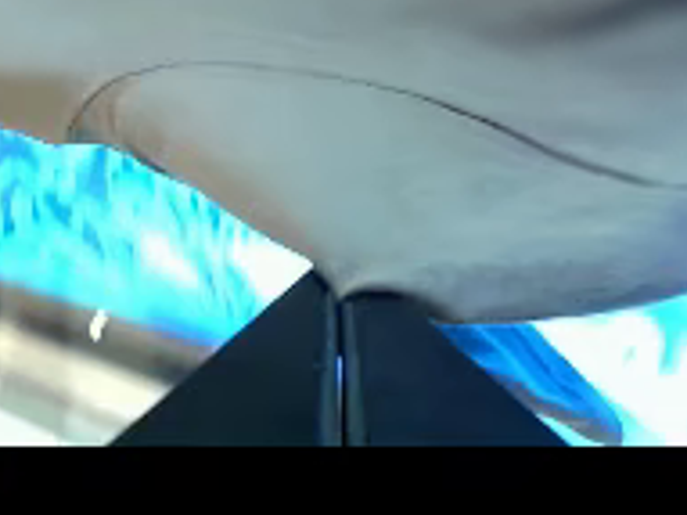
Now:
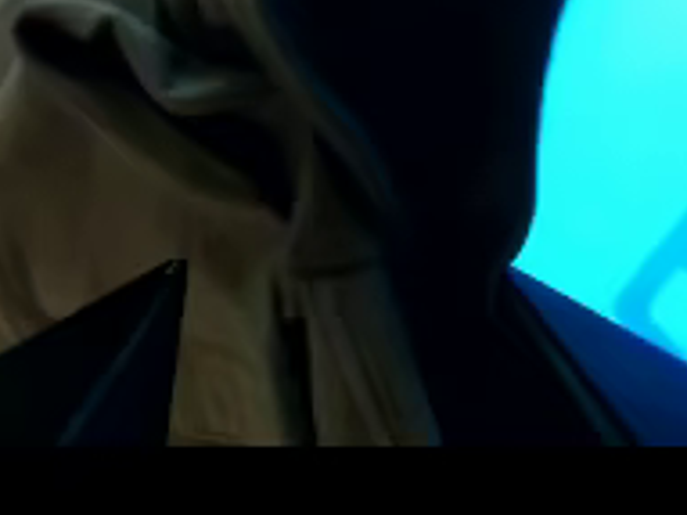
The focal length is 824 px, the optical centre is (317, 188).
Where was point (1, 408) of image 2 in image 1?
on the gripper
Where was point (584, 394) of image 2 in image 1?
on the gripper
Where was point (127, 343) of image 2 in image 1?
on the gripper
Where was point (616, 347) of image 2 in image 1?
on the gripper
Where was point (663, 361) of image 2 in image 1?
on the gripper
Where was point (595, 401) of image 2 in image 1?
on the gripper
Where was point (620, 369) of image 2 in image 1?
on the gripper
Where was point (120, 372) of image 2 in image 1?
on the gripper
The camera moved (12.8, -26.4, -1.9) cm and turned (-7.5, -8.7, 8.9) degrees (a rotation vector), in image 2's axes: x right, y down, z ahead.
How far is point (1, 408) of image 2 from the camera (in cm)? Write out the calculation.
Same point in image 1: it moves with the camera, so can't triangulate
Estimated depth ≈ 10.4 cm
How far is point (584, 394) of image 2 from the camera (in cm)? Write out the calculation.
Same point in image 1: it moves with the camera, so can't triangulate
Estimated depth ≈ 11.9 cm
